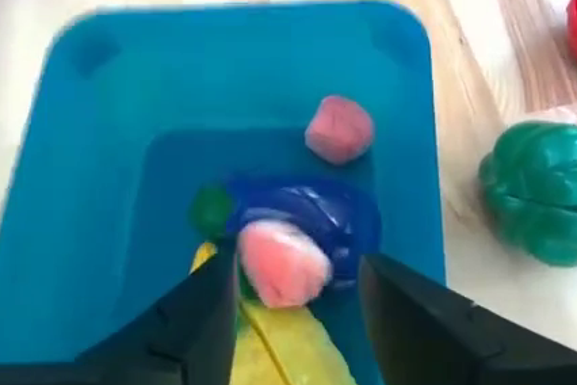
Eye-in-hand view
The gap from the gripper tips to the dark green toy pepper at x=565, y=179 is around 3.7in.
